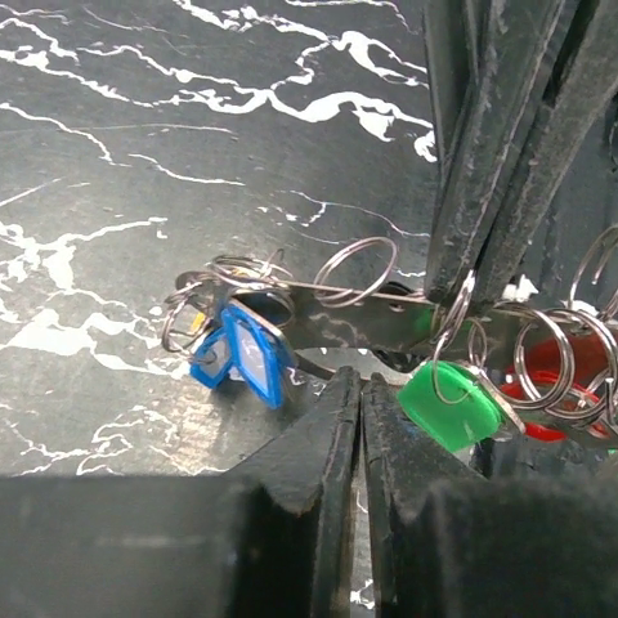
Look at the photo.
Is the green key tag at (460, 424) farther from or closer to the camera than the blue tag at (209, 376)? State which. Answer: closer
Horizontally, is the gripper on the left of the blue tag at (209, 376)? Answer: no
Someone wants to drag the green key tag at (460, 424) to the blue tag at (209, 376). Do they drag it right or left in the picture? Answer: left
